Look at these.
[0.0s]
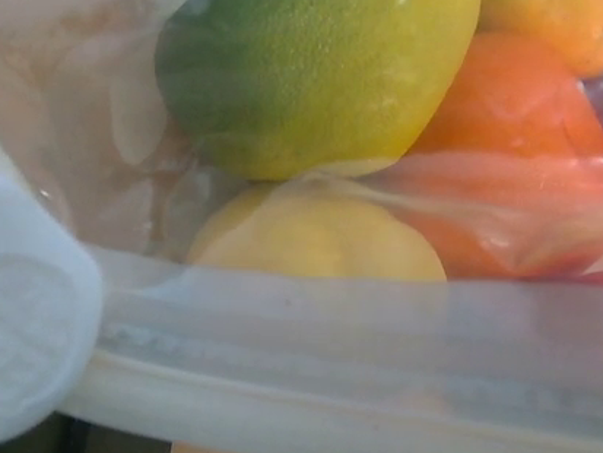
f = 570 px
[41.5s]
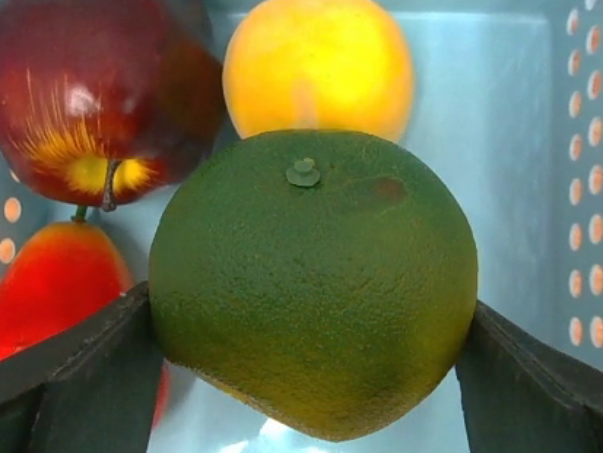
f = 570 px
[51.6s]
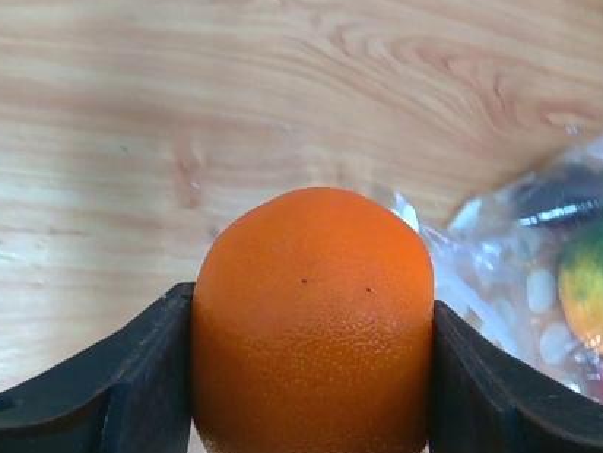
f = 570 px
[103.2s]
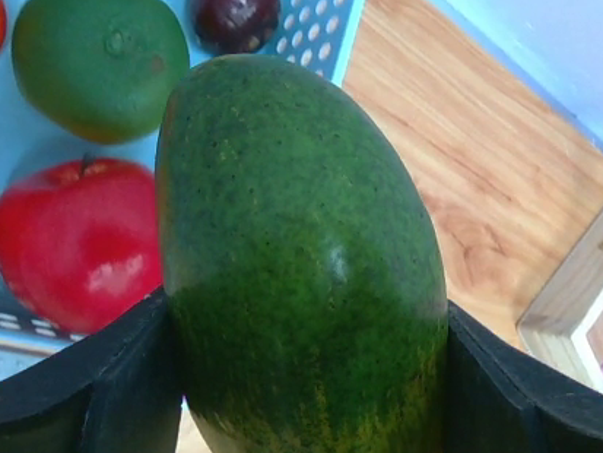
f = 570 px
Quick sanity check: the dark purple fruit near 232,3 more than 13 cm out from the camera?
Yes
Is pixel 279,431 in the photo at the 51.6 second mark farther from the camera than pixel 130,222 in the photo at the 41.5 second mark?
No
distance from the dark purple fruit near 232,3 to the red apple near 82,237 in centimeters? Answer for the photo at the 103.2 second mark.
14.0
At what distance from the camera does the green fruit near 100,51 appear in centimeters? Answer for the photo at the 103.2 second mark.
23.9
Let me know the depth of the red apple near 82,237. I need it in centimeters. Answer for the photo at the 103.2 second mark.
22.8
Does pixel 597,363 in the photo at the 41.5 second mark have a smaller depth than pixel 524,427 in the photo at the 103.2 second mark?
No
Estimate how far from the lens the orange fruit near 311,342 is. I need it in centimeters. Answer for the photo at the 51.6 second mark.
11.1
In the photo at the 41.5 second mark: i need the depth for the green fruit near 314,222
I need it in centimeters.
10.8
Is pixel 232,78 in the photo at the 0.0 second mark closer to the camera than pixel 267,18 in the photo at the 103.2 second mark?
Yes
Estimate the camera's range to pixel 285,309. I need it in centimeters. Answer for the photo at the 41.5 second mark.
10.5
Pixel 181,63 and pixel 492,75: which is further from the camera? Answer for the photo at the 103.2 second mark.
pixel 492,75
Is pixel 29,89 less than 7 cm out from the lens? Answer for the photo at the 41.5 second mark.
No
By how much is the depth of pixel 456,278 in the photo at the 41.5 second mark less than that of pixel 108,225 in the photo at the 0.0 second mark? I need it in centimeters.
3.1
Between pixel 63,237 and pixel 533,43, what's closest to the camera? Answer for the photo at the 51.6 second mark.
pixel 63,237
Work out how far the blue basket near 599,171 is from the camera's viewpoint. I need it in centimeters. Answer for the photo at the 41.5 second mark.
16.5
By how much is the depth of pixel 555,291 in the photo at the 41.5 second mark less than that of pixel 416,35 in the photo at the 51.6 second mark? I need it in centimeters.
14.7
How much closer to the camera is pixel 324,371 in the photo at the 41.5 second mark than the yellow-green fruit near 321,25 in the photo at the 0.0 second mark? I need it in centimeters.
2.2
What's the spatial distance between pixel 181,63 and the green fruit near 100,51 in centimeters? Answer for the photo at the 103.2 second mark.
3.8
